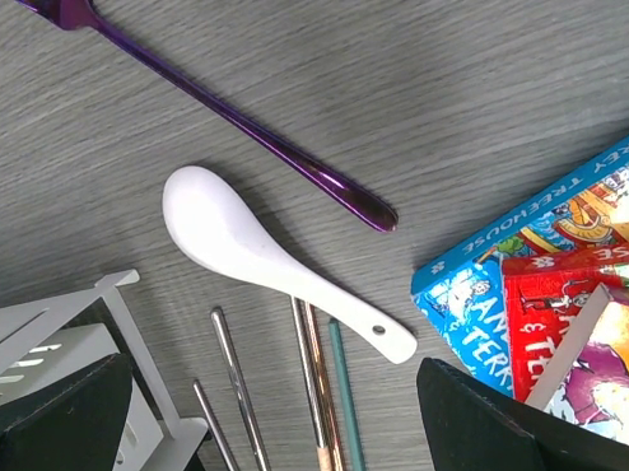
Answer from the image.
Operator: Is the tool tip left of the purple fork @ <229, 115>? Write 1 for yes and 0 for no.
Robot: 0
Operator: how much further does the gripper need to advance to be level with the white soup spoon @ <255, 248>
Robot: 76 mm
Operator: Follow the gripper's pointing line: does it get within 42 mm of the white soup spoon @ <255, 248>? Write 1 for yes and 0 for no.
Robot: 1
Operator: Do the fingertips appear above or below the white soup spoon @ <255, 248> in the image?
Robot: below
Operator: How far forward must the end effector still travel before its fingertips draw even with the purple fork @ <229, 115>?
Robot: 110 mm
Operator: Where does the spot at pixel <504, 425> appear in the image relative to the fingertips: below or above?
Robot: below
